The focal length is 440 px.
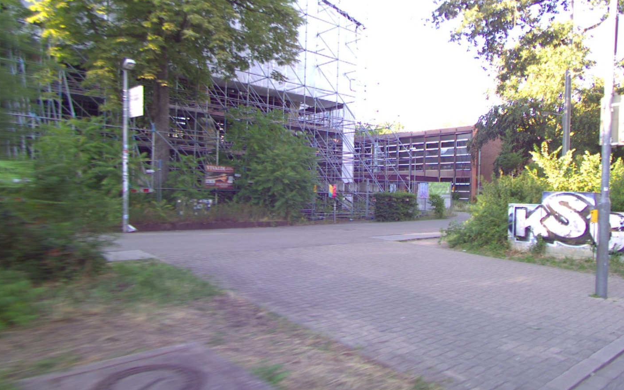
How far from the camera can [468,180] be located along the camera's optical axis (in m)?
46.2

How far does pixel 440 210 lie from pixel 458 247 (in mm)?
11676

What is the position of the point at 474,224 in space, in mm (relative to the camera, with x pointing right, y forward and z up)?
(4444, 11884, -769)

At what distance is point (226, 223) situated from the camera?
14.5 meters

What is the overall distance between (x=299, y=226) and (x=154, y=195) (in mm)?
5345

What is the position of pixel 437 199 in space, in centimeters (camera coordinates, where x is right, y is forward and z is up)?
(654, 2268, -21)

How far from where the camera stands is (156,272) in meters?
6.89

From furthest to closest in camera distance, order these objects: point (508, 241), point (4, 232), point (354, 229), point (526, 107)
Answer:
1. point (526, 107)
2. point (354, 229)
3. point (508, 241)
4. point (4, 232)

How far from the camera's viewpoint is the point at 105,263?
24.1 feet

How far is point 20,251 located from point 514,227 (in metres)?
10.3

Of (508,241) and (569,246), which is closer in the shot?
(569,246)

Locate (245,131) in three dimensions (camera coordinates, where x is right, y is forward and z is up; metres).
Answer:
(-2.87, 18.97, 2.63)

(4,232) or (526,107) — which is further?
(526,107)

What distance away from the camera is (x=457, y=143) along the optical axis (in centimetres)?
4731

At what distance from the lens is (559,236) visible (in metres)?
10.1

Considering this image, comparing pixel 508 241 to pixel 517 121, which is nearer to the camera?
pixel 508 241

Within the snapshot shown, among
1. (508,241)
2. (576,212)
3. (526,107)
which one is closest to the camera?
(576,212)

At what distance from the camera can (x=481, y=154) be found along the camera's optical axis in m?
45.3

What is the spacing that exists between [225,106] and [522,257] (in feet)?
53.4

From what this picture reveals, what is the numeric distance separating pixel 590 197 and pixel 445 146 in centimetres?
4014

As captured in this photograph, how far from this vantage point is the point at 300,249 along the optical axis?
9999 mm

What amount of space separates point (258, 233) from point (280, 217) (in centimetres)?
358

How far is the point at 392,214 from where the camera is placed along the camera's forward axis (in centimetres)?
2052
